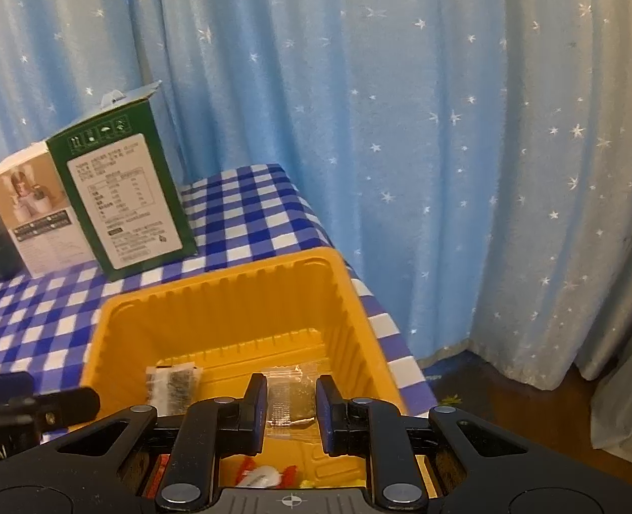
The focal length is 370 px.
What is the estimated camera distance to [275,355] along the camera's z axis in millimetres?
312

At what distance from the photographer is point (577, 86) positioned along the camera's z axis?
1.788ft

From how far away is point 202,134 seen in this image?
0.65m

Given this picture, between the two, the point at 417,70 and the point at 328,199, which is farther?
the point at 328,199

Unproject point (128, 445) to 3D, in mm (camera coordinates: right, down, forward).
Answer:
(-39, 39, 64)

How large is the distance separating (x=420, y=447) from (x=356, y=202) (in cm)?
71.7

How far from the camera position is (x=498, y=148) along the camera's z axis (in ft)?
2.35

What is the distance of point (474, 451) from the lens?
6.5 cm

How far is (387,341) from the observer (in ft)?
1.02

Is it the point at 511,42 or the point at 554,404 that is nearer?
the point at 511,42

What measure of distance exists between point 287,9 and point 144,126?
0.38 metres

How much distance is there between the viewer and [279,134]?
0.70 metres

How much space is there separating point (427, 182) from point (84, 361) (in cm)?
67.0

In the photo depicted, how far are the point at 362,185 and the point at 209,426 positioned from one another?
0.71 meters

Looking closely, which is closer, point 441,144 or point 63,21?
point 63,21

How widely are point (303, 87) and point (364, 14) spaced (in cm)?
17.6

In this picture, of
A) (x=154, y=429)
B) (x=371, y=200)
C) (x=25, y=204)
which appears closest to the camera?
(x=154, y=429)

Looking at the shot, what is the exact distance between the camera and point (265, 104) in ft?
2.19

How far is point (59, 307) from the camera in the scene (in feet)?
1.32

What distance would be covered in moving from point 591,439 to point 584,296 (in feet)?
1.57

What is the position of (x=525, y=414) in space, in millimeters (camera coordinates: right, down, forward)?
(648, 459, 955)

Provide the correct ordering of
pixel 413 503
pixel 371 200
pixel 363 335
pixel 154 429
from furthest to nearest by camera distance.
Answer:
pixel 371 200
pixel 363 335
pixel 154 429
pixel 413 503

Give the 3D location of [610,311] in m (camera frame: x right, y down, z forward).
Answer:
(0.852, 0.129, 0.839)
